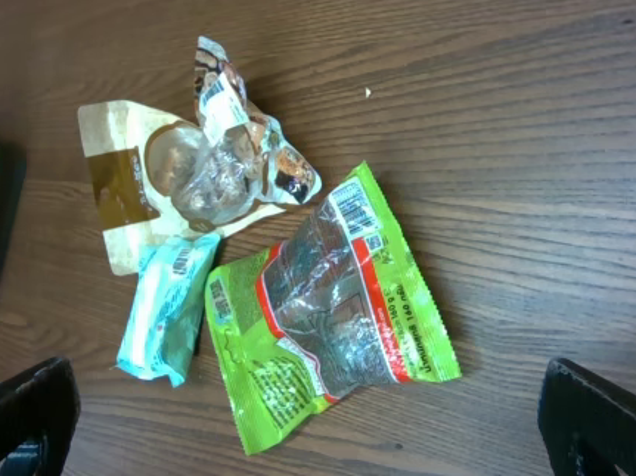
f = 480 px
### how far left or right do the fingers have to go to be in line with the white label at (347, 196)
Right 2.7cm

### how far to the pale green packet at (160, 335) from the fingertips
Around 31.7cm

### By how much should the gripper move forward to bring its tips level with the white label at (347, 196)?
Around 22.7cm

